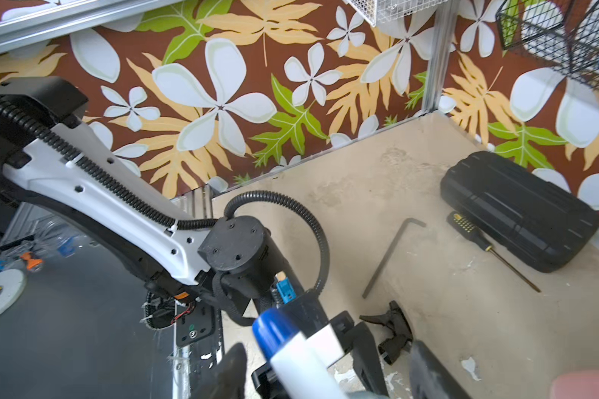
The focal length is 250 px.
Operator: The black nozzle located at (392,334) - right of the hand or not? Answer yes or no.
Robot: yes
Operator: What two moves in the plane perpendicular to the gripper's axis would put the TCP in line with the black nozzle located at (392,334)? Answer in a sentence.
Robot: Aligning the claw with the black nozzle located at (392,334) in the gripper's frame takes 11.3 centimeters to the right and 28.5 centimeters down.
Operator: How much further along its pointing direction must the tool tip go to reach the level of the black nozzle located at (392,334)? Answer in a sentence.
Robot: The axial distance from the jaws to the black nozzle located at (392,334) is 24.3 centimeters.
